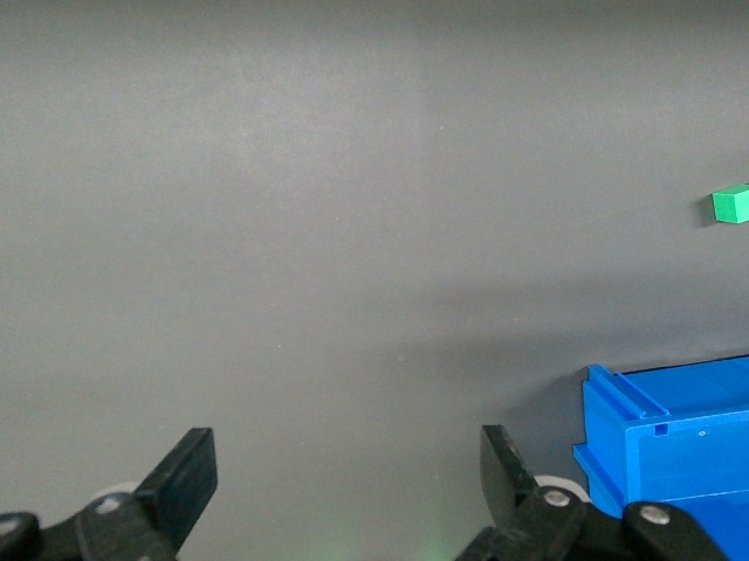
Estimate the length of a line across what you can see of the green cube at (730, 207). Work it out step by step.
True size ≈ 4.2 cm
Endpoints: (730, 187), (730, 222)
Size in the image = 222 - 187 = 35 px
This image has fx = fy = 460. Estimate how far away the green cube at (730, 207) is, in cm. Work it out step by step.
Depth = focal length × true size / size in the image = 460 × 4.2 / 35 = 55.2 cm
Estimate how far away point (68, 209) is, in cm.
55.9
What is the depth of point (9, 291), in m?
0.583
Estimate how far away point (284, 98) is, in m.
0.528
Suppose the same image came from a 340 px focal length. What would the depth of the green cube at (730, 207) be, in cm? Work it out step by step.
Depth = focal length × true size / size in the image = 340 × 4.2 / 35 = 40.8 cm
